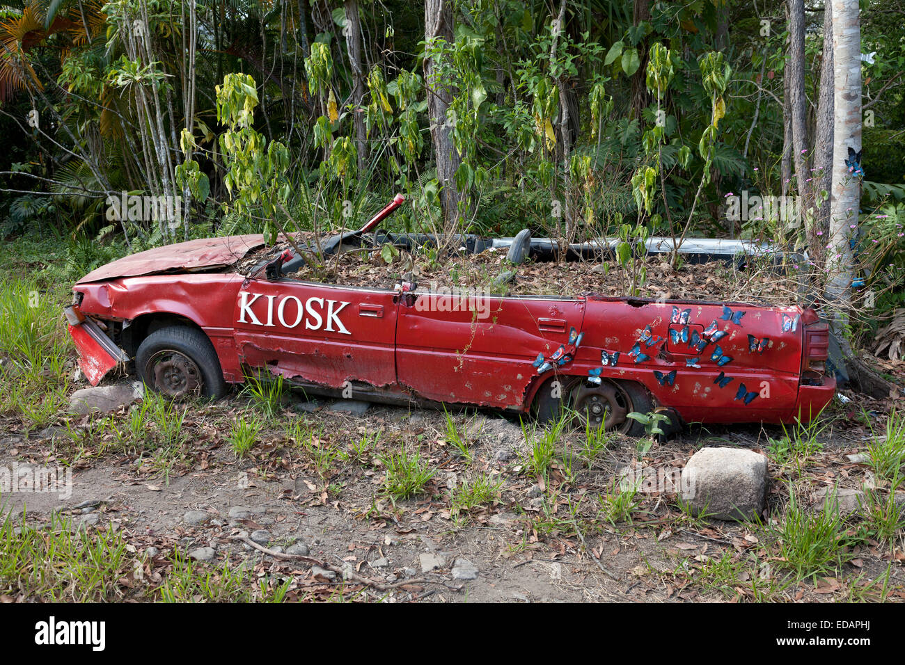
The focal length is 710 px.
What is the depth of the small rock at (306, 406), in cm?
508.6
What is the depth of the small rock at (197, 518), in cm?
389.5
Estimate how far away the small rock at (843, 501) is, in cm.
369.3
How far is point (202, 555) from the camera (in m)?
3.52
